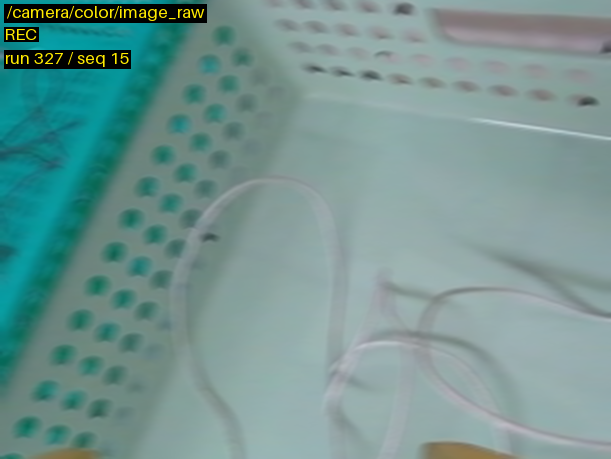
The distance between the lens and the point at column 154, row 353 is 0.30 m.
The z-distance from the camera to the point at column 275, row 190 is 0.33 m.
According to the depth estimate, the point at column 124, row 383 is 0.29 m from the camera.
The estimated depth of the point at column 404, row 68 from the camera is 0.29 m.
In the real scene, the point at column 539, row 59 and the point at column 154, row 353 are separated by 0.19 m, point to point.
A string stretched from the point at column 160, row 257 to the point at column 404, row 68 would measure 0.13 m.
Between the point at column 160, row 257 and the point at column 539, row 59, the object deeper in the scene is the point at column 160, row 257.
